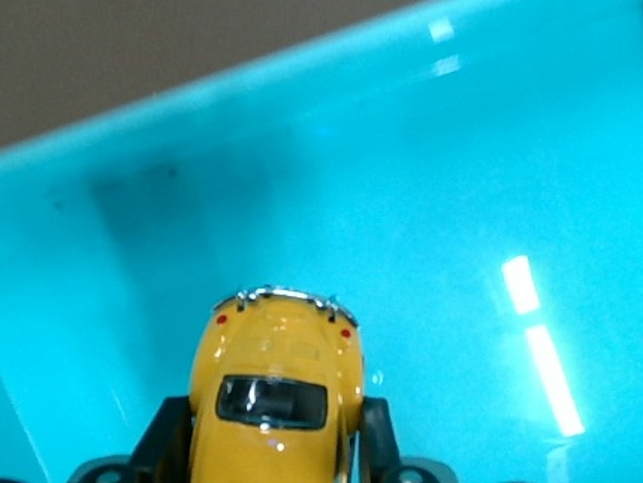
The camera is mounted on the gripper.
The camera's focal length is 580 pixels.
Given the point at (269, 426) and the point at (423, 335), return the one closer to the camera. the point at (269, 426)
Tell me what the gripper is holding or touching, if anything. The gripper is holding a yellow toy car between its black fingers.
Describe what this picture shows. A yellow toy car sits between two black gripper fingers over a shiny bright blue tray or bin, with a brownish-grey surface beyond its edge.
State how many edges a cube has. A cube has 12 edges.
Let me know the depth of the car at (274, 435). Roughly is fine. 5 inches
